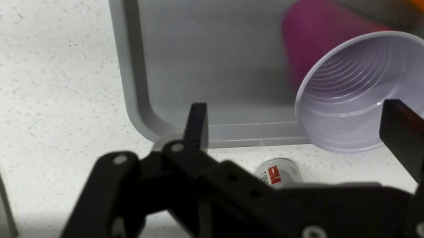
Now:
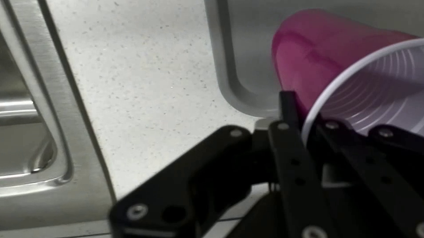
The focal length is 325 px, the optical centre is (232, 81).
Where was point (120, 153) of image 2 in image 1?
[19, 171]
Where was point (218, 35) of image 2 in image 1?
[130, 61]
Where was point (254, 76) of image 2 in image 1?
[168, 106]
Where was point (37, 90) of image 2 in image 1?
out of view
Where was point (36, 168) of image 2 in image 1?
out of view
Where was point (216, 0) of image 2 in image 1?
[129, 26]
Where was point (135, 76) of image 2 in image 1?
[39, 92]
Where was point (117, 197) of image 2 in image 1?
[14, 216]
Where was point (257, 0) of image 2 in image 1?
[172, 31]
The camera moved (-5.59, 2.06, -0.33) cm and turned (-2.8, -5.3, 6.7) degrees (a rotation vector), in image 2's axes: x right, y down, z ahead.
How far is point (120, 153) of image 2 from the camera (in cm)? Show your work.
Match in image 1: (19, 171)
Lens distortion: small
With the camera's turn undone = (19, 171) rotated by (2.8, 5.3, -6.7) degrees = (72, 171)
Shift in x = 72 - 120 = -48 px
Pixels from centre = 72 - 232 = -160 px
Depth = (focal length * move right - pixels from centre * move ahead) / shift = (325 * (-5.59) - (-160) * (-0.33)) / (-48) = (-1816.75 - 52.8) / (-48) = -1869.55 / (-48) = 38.9 cm
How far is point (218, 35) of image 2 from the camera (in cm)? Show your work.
Match in image 1: (130, 61)
Lens distortion: small
With the camera's turn undone = (130, 61) rotated by (2.8, 5.3, -6.7) degrees = (159, 56)
Shift in x = 159 - 218 = -59 px
Pixels from centre = 159 - 232 = -73 px
Depth = (focal length * move right - pixels from centre * move ahead) / shift = (325 * (-5.59) - (-73) * (-0.33)) / (-59) = (-1816.75 - 24.09) / (-59) = -1840.84 / (-59) = 31.2 cm
